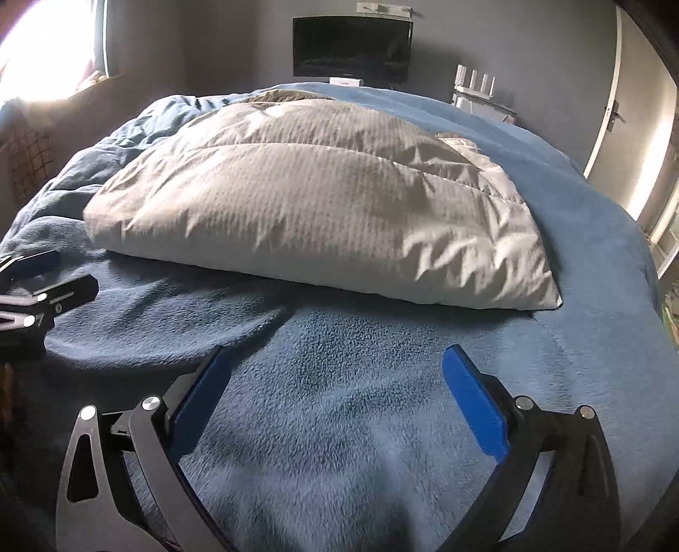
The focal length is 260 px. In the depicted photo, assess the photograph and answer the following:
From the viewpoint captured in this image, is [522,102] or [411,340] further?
[522,102]

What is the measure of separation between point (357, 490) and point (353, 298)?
0.496 ft

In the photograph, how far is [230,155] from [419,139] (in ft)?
0.66

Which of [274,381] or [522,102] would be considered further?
[522,102]

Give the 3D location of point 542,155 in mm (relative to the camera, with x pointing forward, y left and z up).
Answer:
(505, -564, 332)

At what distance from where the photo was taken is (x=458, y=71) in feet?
3.61

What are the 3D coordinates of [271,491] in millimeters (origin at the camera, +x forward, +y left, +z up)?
(106, 39, -122)

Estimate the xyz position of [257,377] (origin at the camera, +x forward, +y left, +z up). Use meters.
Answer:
(0.163, 0.056, -0.070)

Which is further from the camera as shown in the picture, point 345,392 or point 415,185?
point 415,185

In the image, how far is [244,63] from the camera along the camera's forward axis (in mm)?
1337

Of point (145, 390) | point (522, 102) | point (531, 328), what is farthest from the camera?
point (522, 102)

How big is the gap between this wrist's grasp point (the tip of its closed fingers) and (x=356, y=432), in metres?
0.05

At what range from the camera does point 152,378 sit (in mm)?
151

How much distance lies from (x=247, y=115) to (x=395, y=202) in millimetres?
225

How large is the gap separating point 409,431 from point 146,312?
22.3 centimetres

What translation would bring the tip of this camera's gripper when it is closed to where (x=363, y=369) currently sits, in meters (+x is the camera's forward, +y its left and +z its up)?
(0.033, -0.014, -0.025)

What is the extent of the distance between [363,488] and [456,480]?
0.05 meters

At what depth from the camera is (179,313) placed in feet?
0.65

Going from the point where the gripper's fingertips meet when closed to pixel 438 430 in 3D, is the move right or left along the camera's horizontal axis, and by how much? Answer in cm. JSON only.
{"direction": "right", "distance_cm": 5.6}

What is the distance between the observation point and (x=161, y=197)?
0.21m

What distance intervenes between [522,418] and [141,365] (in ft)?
0.76

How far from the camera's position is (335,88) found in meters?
0.65

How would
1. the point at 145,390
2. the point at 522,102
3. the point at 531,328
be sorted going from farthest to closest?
the point at 522,102 → the point at 531,328 → the point at 145,390

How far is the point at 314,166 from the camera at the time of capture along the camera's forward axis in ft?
0.70

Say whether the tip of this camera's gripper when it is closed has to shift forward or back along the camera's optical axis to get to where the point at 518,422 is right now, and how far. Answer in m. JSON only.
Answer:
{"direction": "back", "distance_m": 0.074}

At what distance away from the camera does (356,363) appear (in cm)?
16.7

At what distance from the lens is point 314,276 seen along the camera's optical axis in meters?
0.21
